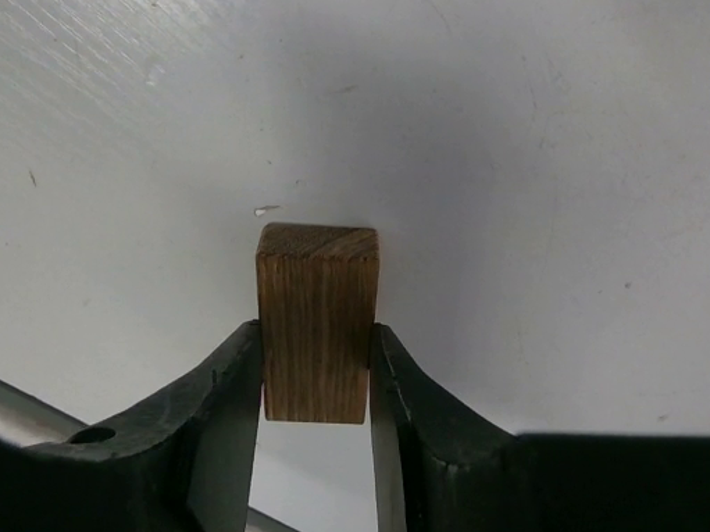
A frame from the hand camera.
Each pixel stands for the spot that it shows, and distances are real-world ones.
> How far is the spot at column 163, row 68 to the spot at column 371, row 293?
71mm
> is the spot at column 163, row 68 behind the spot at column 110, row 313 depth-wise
No
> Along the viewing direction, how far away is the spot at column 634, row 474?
33mm
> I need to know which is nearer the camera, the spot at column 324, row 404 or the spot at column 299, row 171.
The spot at column 299, row 171
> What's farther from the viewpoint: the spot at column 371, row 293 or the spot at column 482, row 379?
The spot at column 482, row 379
